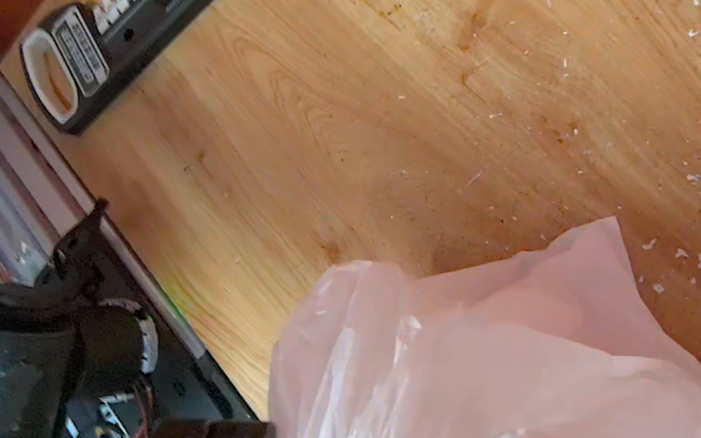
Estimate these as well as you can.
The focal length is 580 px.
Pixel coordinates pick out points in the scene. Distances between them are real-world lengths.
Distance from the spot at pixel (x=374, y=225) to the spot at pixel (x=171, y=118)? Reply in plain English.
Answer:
19.2 centimetres or so.
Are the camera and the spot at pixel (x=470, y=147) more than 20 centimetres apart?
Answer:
Yes
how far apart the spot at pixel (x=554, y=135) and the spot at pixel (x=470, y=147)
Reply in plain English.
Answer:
Best guess: 5.4 centimetres.
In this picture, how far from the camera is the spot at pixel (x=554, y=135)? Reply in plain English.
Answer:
About 34.9 centimetres.
